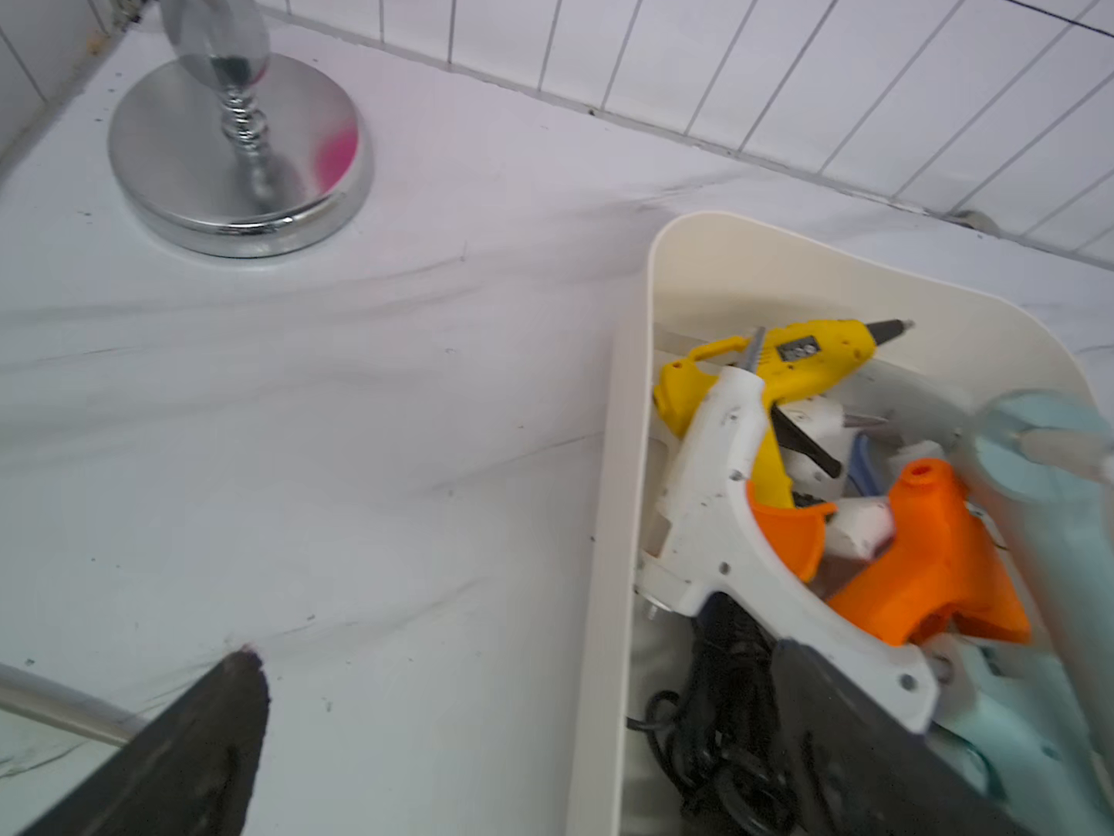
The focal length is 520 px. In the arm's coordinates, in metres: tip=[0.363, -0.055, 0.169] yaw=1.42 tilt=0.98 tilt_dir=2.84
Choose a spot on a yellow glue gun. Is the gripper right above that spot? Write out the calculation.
Yellow glue gun: at (813, 351)
Spot straight below the gripper: (427, 671)
Gap right in the picture ≈ 0.172 m
Gap up in the picture ≈ 0.130 m
Picture right, in the arm's axes = (cos(yaw), sin(yaw)) = (cos(1.42), sin(1.42)) = (0.150, 0.989)
Picture up, in the arm's axes = (-sin(yaw), cos(yaw)) = (-0.989, 0.150)
Move = gap right · picture right + gap up · picture up = 0.172 · (0.150, 0.989) + 0.130 · (-0.989, 0.150) = (-0.103, 0.190) m
Target = tip + move = (0.363, -0.055) + (-0.103, 0.190) = (0.260, 0.135) m
Length of the move = √((-0.103)² + 0.190²) = 0.216 m
Lined up (within 0.02 m)? 0.216 ≥ 0.02, so no
